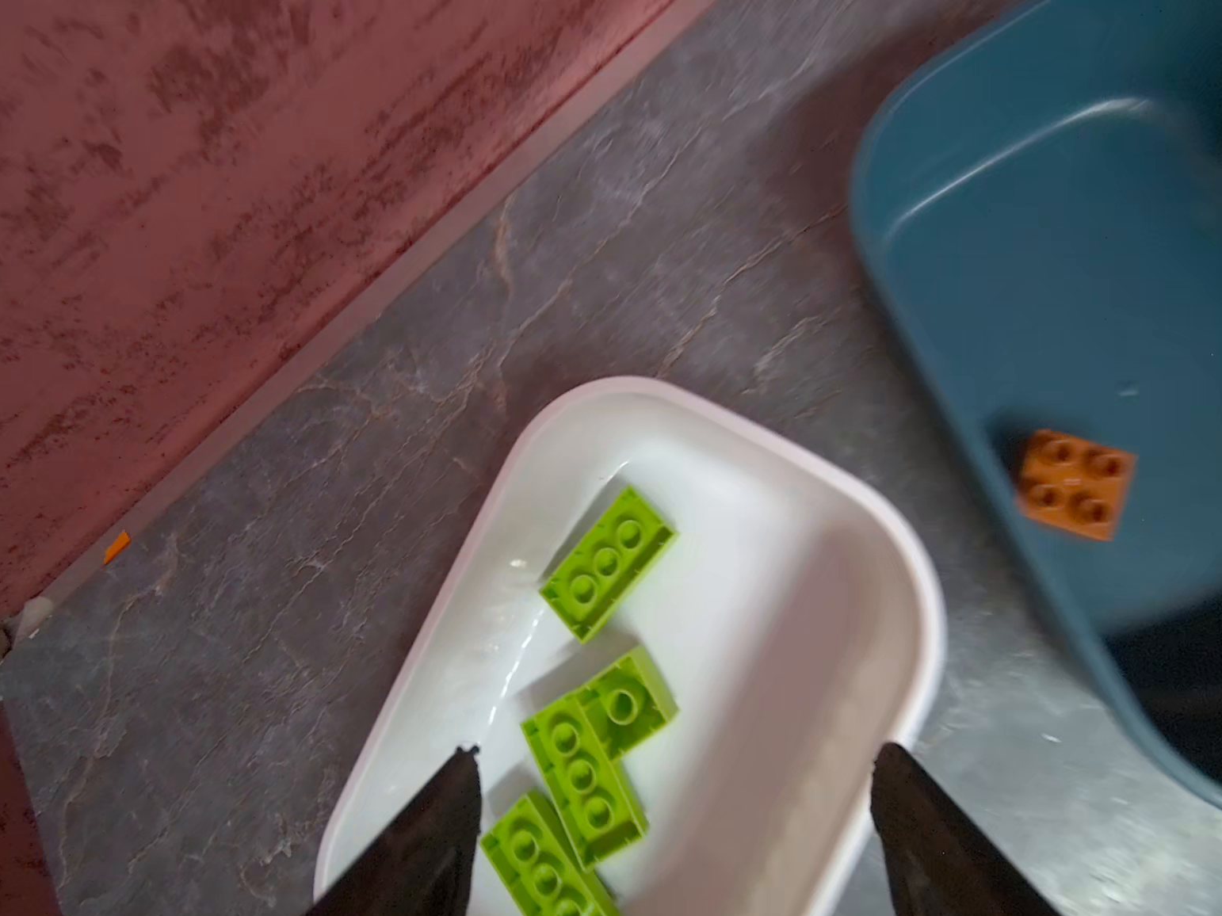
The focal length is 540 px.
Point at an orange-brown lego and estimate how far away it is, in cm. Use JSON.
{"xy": [1076, 477], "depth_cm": 19.8}
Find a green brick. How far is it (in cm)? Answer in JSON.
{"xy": [559, 893], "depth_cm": 23.3}
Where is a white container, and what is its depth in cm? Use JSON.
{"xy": [786, 619], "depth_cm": 23.2}
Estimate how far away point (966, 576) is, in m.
0.22
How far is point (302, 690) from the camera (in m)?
0.29
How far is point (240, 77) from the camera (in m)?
0.22
